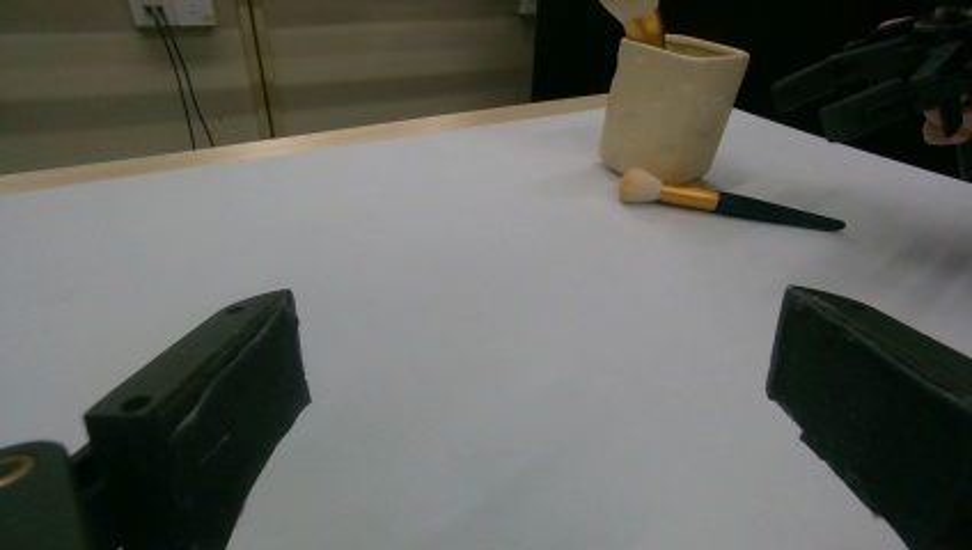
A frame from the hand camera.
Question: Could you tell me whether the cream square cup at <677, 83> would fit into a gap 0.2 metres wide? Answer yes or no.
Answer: yes

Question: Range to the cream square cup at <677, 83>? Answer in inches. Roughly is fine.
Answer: 15 inches

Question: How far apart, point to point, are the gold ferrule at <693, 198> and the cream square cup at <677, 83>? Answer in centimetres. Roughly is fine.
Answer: 9 centimetres

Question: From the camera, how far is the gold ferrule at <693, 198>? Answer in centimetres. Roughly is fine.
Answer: 39 centimetres

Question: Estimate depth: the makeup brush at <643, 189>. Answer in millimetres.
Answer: 392 millimetres

